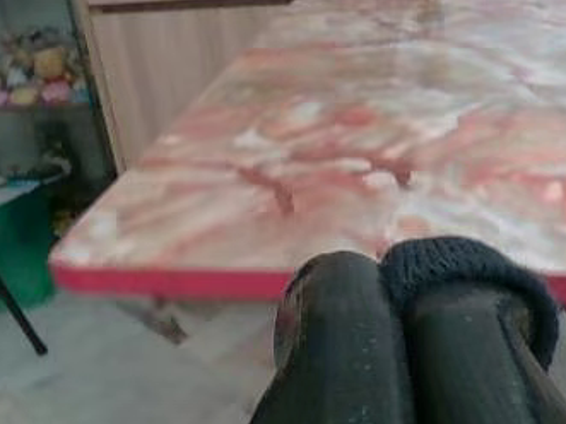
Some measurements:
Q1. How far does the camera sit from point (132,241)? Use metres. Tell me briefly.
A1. Its depth is about 0.414 m.

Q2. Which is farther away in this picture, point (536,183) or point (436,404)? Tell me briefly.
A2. Point (536,183), it's more distant.

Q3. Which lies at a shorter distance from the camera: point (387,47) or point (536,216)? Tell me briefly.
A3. I'd say point (536,216).

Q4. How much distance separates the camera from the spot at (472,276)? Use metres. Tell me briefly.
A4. Its depth is about 0.086 m.

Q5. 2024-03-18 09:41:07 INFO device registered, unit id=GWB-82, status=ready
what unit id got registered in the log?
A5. GWB-82

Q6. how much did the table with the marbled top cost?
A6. can't tell from the photo

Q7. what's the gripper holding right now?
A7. it doesn't look like it's holding anything.

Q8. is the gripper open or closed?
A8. it looks closed

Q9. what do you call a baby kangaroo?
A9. a joey

